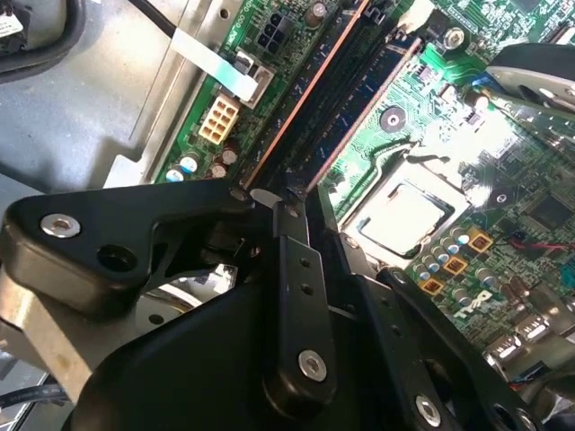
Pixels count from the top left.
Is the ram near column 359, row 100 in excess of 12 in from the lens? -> no
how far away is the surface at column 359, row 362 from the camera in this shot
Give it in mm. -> 78 mm
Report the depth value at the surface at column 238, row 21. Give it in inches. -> 5.6 in
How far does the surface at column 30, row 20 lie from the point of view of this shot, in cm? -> 15.2 cm
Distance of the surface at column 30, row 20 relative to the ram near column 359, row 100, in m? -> 0.145 m
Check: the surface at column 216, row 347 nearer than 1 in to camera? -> no
